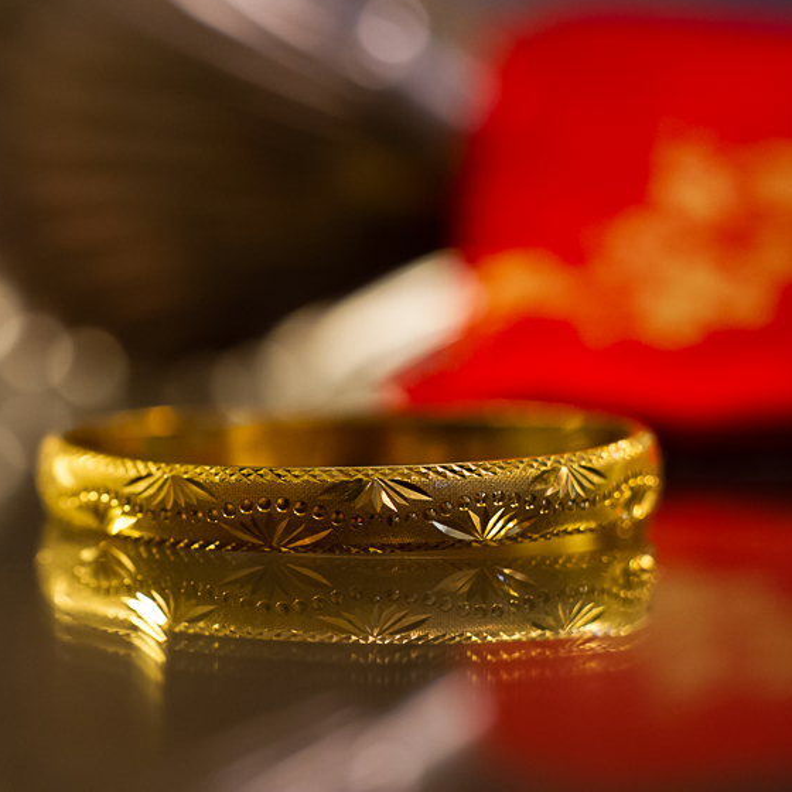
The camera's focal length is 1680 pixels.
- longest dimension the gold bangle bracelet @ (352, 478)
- 6.5 centimetres
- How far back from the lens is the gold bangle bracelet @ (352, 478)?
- 16.9 centimetres
